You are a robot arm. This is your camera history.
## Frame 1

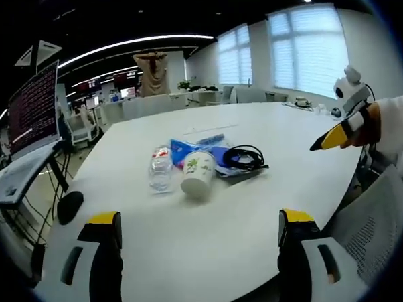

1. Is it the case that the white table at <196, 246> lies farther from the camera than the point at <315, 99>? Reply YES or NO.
NO
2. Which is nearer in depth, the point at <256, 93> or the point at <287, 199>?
The point at <287, 199>
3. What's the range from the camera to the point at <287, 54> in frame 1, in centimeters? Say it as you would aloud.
One hundred eighty-nine centimetres
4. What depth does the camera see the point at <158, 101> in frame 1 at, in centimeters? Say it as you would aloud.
One hundred eighteen centimetres
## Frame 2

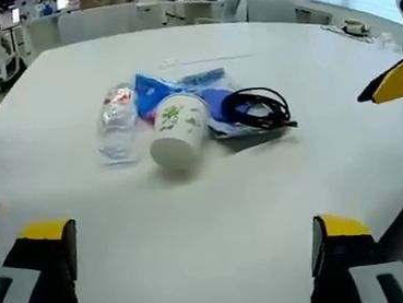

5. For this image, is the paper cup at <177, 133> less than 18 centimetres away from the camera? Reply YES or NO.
NO
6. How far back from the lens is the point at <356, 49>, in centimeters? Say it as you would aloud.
Eighty-five centimetres
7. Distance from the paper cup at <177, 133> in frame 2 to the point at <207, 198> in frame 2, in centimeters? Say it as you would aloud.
Eight centimetres
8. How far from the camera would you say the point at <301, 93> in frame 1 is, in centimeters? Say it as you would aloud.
One hundred ninety-seven centimetres
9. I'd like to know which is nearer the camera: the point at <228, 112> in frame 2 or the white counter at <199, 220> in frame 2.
The white counter at <199, 220> in frame 2
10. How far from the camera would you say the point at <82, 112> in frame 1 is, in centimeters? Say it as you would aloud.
One hundred eighty-three centimetres
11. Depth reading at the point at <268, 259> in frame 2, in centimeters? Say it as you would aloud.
Nineteen centimetres
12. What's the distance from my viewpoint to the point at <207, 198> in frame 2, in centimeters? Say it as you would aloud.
Twenty-five centimetres
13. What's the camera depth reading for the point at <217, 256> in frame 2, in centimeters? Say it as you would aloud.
Nineteen centimetres
